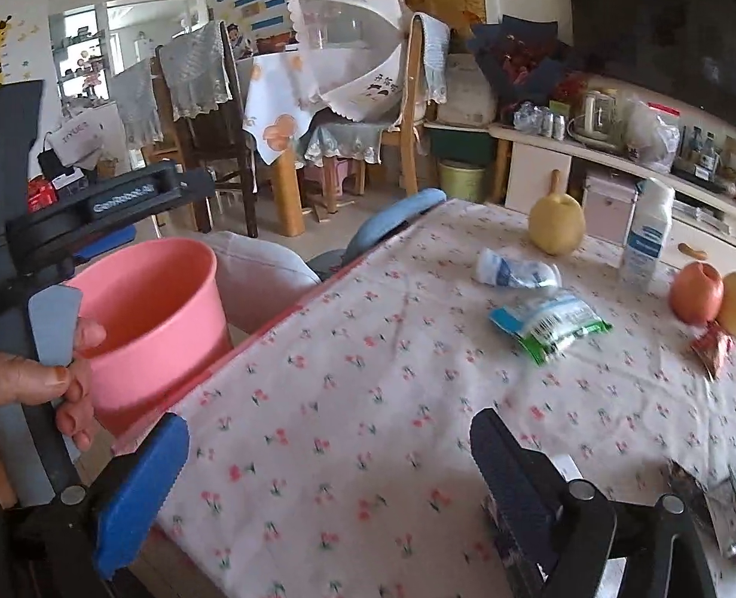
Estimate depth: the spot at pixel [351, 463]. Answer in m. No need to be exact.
Roughly 0.21 m
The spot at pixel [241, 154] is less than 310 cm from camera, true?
Yes
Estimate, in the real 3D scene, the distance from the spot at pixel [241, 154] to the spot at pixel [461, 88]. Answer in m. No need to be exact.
Roughly 0.96 m
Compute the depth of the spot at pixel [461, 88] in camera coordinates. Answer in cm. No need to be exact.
Roughly 136 cm
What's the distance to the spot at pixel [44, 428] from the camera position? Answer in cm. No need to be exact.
Roughly 11 cm
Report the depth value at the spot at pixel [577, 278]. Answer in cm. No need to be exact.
Roughly 39 cm
